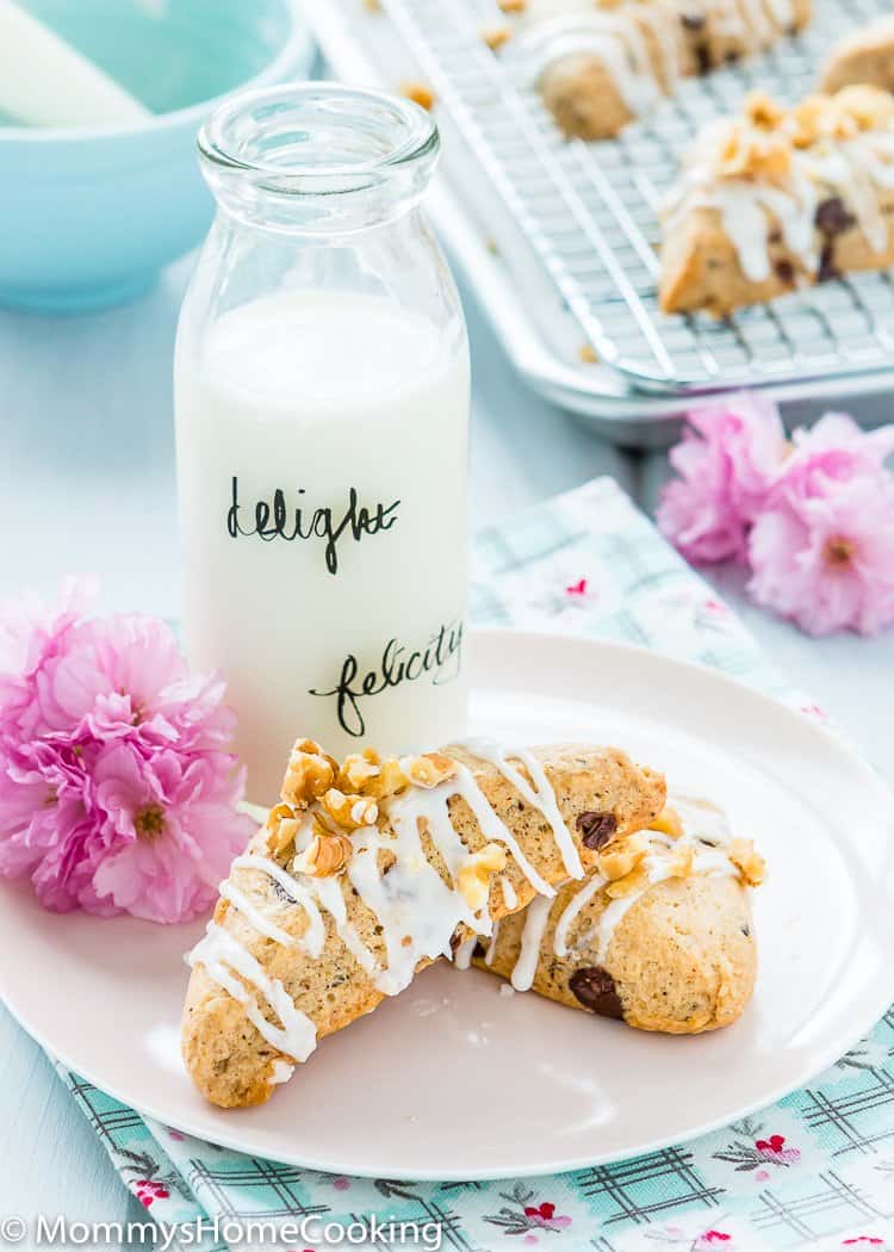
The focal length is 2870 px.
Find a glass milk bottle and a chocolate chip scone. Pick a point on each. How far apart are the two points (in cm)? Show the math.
Glass milk bottle: at (326, 429), depth ≈ 57.6 cm
Chocolate chip scone: at (382, 887), depth ≈ 55.1 cm
Gap in the image plane ≈ 9.0 cm
Depth gap = 57.6 − 55.1 = 2.5 cm
Straight-line distance = √(gap in the image plane² + depth gap²) = √(9.0² + 2.5²) = 9.3 cm
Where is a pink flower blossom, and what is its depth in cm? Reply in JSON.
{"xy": [721, 477], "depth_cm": 75.2}
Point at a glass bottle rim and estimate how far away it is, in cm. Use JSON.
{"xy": [305, 106], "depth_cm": 58.6}
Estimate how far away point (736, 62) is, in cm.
99.3
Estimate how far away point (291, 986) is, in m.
0.548
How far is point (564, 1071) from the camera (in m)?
0.560
